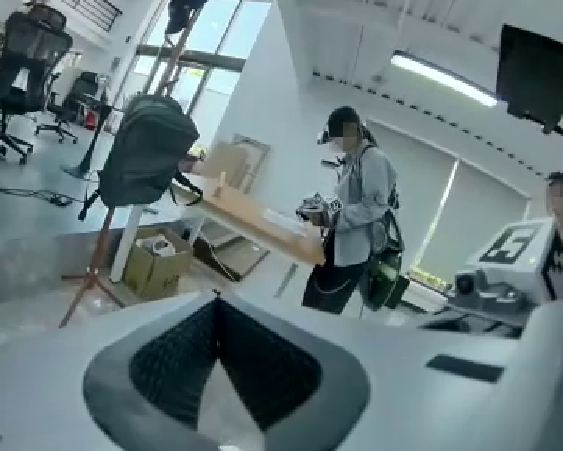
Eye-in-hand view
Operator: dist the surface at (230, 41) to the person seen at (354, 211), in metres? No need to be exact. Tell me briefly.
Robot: Approximately 4.9 m.
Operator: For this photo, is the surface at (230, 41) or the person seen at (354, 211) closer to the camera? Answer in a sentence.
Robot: It looks like the person seen at (354, 211) is nearer.
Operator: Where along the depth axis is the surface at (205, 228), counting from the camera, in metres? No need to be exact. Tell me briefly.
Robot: Depth: 2.4 m.
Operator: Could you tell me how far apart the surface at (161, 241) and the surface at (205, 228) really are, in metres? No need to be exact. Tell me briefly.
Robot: approx 0.8 m
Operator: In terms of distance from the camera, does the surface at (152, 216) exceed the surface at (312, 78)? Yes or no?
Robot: No.
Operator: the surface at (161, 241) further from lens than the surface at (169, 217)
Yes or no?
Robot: No.
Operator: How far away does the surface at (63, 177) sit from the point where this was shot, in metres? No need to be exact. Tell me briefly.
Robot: Maybe 1.4 m.
